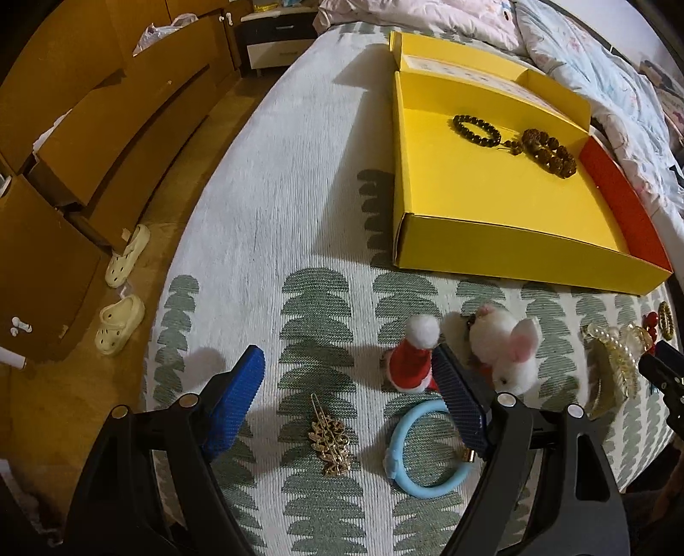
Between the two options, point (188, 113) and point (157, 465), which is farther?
point (188, 113)

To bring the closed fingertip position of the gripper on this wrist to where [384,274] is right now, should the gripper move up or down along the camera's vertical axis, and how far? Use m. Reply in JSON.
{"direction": "up", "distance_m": 0.038}

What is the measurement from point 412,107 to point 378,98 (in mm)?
48

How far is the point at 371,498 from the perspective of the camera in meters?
0.116

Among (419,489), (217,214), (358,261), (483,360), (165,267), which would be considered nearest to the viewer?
(419,489)

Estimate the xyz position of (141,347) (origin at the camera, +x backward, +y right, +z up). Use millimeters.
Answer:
(-601, -605, -204)

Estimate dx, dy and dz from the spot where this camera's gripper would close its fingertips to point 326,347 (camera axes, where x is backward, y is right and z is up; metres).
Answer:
(-0.034, -0.011, -0.009)

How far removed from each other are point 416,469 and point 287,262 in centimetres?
16.8

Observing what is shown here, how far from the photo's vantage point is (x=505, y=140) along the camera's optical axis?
266 millimetres

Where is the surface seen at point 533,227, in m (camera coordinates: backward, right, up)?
(-0.195, 0.175, 0.048)

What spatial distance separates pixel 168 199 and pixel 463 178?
3.249 feet

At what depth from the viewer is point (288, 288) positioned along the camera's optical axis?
0.183 metres

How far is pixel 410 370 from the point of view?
0.125 metres

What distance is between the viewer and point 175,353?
0.563 feet

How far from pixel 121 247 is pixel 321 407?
2.812ft

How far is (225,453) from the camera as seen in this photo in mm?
128

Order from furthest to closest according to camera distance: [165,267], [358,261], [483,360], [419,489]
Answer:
[165,267] → [358,261] → [483,360] → [419,489]

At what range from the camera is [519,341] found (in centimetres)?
11.8

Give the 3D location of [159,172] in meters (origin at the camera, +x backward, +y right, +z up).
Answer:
(-0.711, -0.651, 0.376)

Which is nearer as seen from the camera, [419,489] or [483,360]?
[419,489]

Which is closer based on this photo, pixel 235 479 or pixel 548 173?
pixel 235 479

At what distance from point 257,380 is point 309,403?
0.054 metres

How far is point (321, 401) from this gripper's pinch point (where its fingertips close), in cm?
4.5

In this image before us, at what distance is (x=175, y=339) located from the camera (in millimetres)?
178

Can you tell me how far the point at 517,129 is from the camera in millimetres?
278

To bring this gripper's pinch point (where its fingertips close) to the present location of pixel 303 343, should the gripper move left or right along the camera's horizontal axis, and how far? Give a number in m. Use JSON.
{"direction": "left", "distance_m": 0.025}

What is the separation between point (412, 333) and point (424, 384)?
0.059 metres
